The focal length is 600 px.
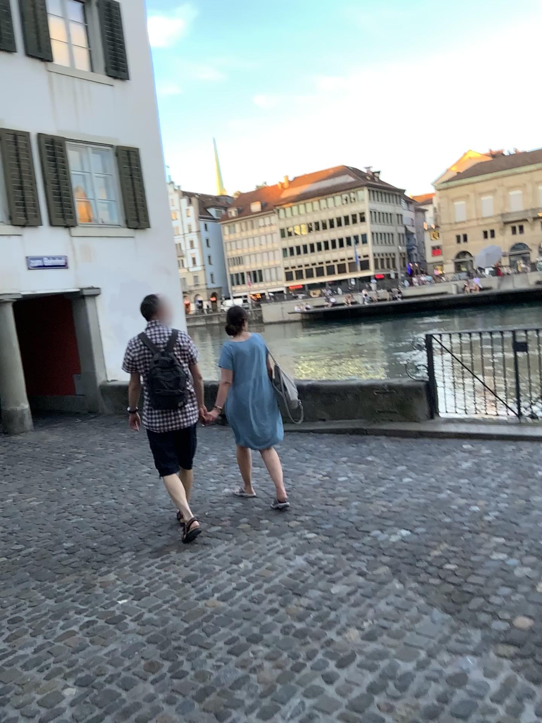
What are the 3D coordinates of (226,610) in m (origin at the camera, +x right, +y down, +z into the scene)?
(-0.22, 1.30, 3.06)

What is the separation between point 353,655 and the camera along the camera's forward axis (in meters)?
2.54

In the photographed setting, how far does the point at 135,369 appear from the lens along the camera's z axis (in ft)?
13.5

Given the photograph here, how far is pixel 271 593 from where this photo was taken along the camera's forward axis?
10.5ft

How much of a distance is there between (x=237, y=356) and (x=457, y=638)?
8.61 ft

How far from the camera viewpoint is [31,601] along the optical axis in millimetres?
3365

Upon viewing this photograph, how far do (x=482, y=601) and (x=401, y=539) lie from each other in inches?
35.0

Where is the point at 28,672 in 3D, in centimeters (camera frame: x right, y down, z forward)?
(-106, 140, 265)

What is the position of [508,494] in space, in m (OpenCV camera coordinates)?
(1.75, 1.03, 4.43)

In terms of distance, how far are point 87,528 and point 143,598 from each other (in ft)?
4.53

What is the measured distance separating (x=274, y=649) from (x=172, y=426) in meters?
1.85

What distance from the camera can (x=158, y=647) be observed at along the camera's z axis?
9.08ft

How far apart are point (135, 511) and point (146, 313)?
1.67 metres

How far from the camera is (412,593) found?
303 cm

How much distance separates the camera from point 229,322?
4715 mm

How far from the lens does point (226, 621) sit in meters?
2.94

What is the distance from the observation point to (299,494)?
489 centimetres
